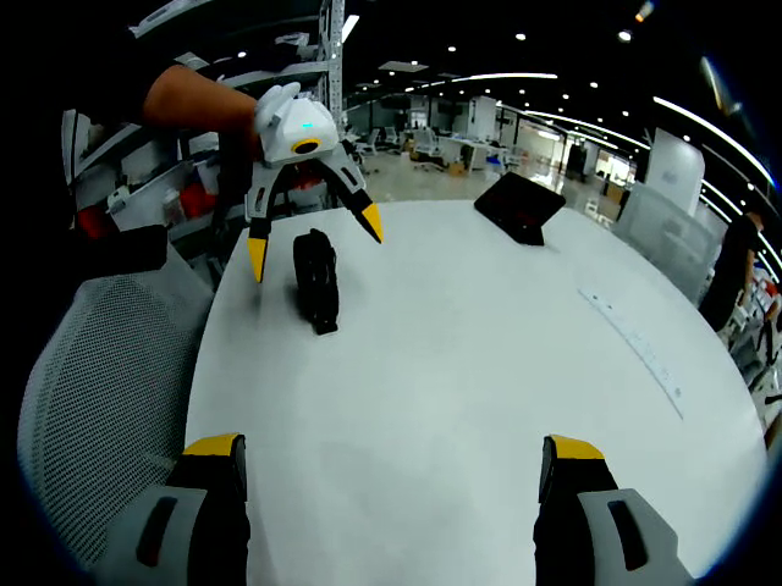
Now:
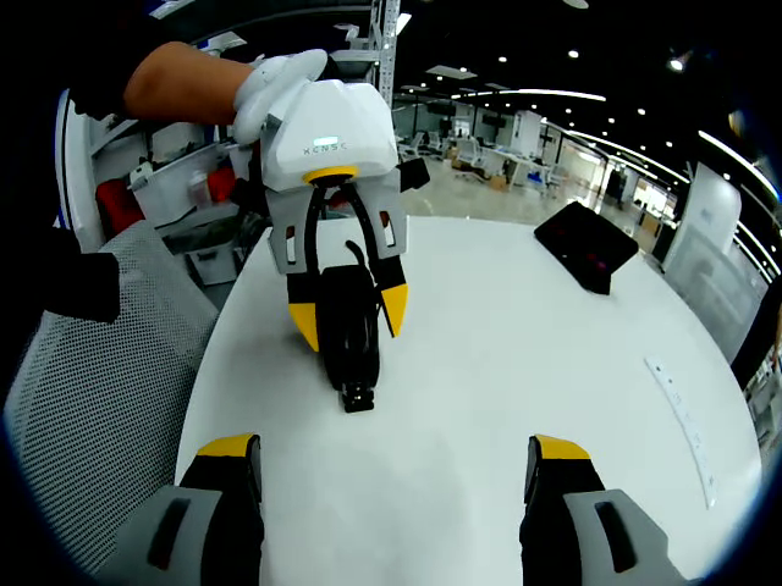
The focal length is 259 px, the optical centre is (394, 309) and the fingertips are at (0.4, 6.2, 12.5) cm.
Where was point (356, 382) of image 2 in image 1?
[325, 318]
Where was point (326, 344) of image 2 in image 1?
[302, 284]
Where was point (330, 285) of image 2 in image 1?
[303, 243]
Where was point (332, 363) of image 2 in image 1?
[306, 298]
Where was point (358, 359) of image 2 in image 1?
[322, 291]
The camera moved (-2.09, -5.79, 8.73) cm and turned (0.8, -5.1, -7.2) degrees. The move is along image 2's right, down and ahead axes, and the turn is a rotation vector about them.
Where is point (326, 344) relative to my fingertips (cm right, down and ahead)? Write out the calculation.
Match in image 1: (302, 284)
Lens distortion: small
With the camera's turn undone = (302, 284) rotated by (-0.8, 5.1, 7.2) degrees = (331, 279)
Shift in y = 279 - 344 = -65 px
Pixels from centre = 279 - 309 = -30 px
Depth = (focal length * move down - pixels from centre * move ahead) / shift = (259 * (-5.79) - (-30) * 8.73) / (-65) = (-1499.61 - (-261.9)) / (-65) = -1237.71 / (-65) = 19.0 cm
Right of the camera = (x - centre x) * depth / focal length = (326 - 394) * 19.0 / 259 = -5.0 cm
Down from the camera = (y - centre y) * depth / focal length = (344 - 309) * 19.0 / 259 = 2.6 cm
Offset = (right, down, depth) - fingertips = (-5.0, 2.6, 19.0) - (0.4, 6.2, 12.5) = (-5.4, -3.6, 6.5) cm
Between the fingers? no
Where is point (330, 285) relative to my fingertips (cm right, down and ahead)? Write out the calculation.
Match in image 1: (303, 243)
Lens distortion: too large to triangulate
Depth ≈ 18.5 cm
Right of the camera ≈ -4.7 cm
Down from the camera ≈ -1.8 cm
Offset = (right, down, depth) - fingertips = (-4.7, -1.8, 18.5) - (0.4, 6.2, 12.5) = (-5.1, -8.0, 6.0) cm
Between the fingers? no
